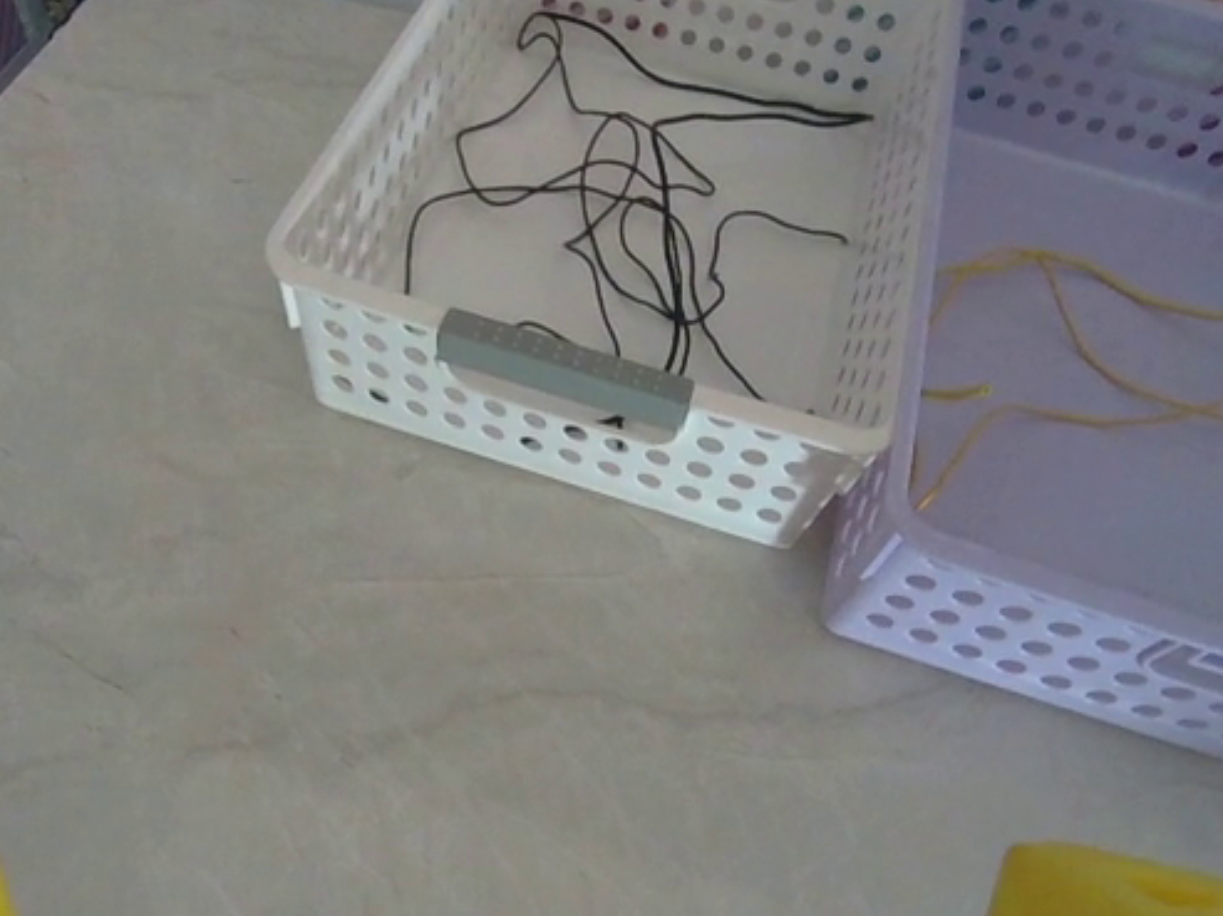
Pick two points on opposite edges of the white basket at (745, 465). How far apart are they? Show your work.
Actual size ≈ 20.9 cm
Edge pixels: (354, 108), (929, 272)
Apparent size = √((929 - 354)² + (272 - 108)²) = 598 px
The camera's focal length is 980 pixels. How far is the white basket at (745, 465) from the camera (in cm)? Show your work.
Distance from the camera = focal length · actual size / apparent size = 980 · 20.9 / 598 = 34.3 cm
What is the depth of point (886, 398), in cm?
30.6
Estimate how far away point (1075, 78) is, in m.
0.459
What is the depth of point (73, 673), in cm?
32.0
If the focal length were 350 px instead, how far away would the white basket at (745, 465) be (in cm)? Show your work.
Distance from the camera = focal length · actual size / apparent size = 350 · 20.9 / 598 = 12.2 cm
